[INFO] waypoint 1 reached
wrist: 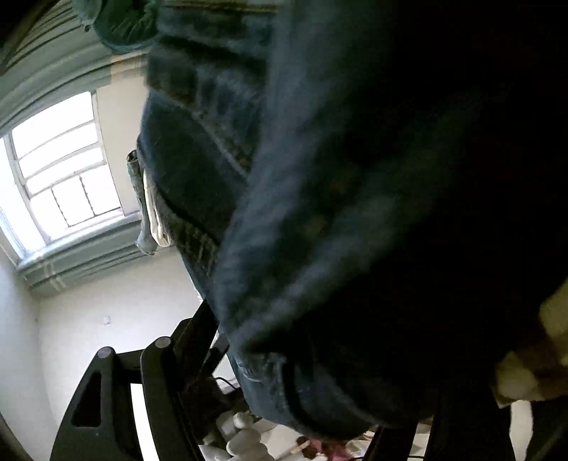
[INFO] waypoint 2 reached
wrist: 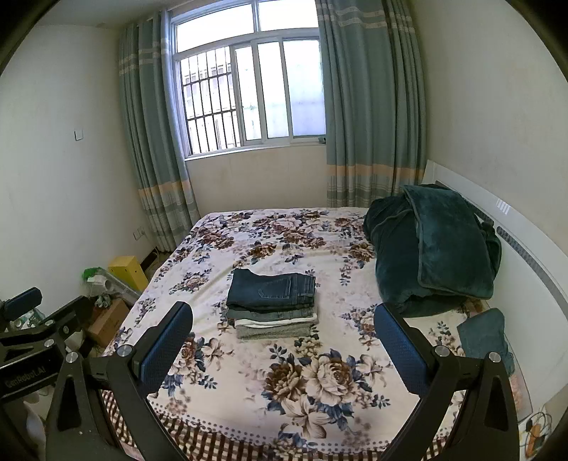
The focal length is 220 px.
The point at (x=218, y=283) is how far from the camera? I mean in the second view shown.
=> 1.18 metres.
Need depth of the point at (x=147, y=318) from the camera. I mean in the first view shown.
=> 2.42 metres.
